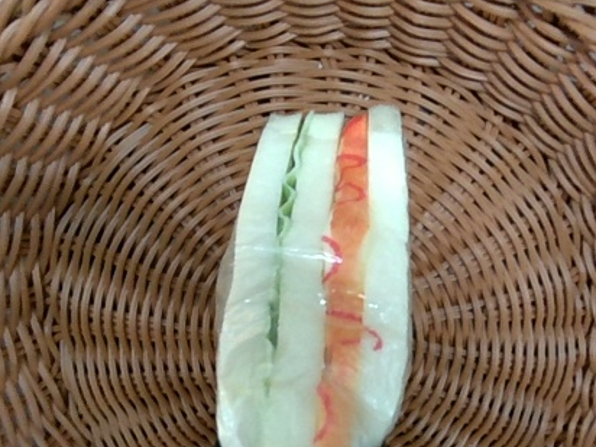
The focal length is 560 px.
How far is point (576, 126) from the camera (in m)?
0.19
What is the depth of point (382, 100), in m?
0.21
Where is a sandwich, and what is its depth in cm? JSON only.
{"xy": [314, 346], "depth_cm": 13.9}
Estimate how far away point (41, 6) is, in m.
0.16
